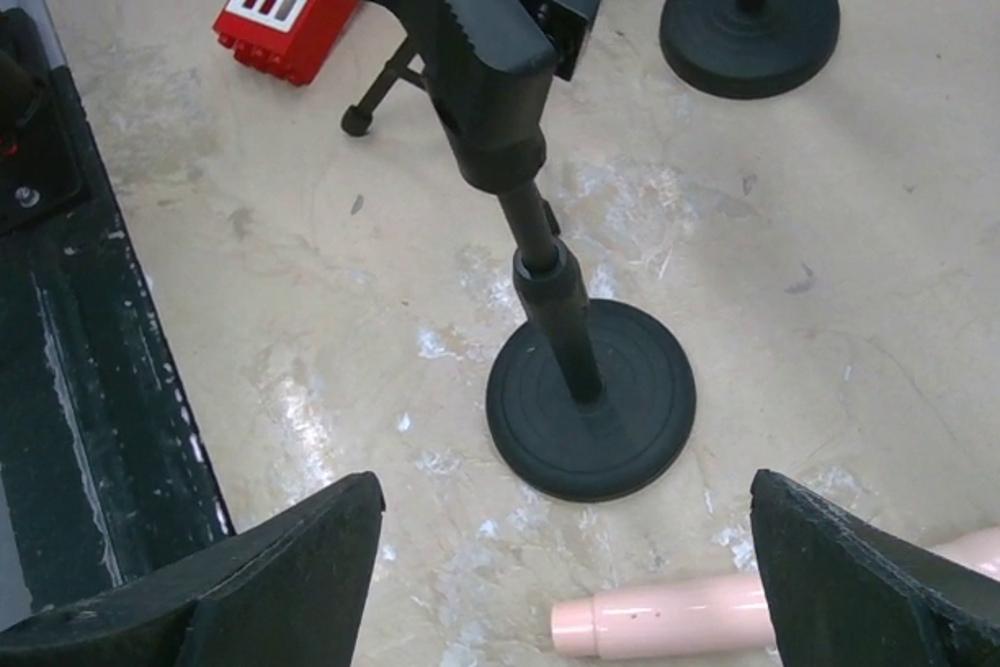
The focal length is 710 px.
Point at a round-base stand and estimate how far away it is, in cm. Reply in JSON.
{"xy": [587, 450], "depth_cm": 35.5}
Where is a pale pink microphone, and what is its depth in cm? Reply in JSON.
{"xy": [696, 617], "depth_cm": 30.8}
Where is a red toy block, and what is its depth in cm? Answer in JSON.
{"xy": [278, 33], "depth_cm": 45.3}
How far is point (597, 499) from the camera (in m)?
0.358
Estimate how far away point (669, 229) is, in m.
0.408
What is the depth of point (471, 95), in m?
0.128
